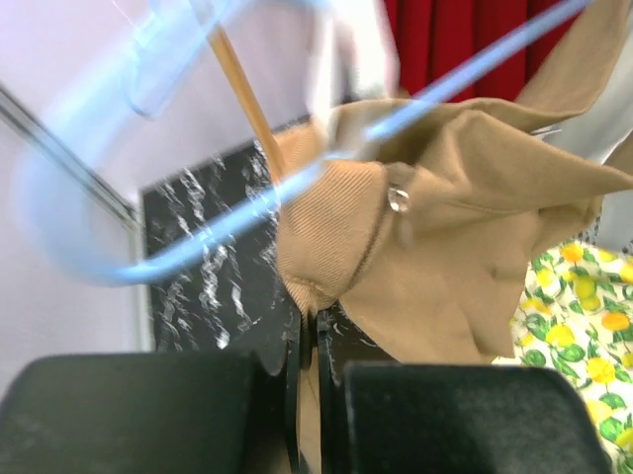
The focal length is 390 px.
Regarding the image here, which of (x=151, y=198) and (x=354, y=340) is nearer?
(x=354, y=340)

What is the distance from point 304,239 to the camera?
0.12 m

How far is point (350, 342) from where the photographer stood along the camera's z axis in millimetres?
87

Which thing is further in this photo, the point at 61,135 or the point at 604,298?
the point at 61,135

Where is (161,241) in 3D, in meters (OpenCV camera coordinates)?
(-0.286, 0.002, 0.703)

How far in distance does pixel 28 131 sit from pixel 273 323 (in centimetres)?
70.7

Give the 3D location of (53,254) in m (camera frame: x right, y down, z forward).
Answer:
(-0.389, 0.020, 0.562)

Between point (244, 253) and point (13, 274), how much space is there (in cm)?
30.7

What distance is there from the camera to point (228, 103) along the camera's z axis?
0.72m

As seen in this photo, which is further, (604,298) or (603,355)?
(604,298)

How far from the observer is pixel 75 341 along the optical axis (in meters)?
0.53

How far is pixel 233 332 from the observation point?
56.2 centimetres

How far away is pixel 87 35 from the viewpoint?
1.832 feet

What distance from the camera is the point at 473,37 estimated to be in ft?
1.45

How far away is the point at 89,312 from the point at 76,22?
423 mm

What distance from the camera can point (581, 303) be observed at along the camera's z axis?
39.9cm

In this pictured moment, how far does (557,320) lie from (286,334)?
38.7 cm
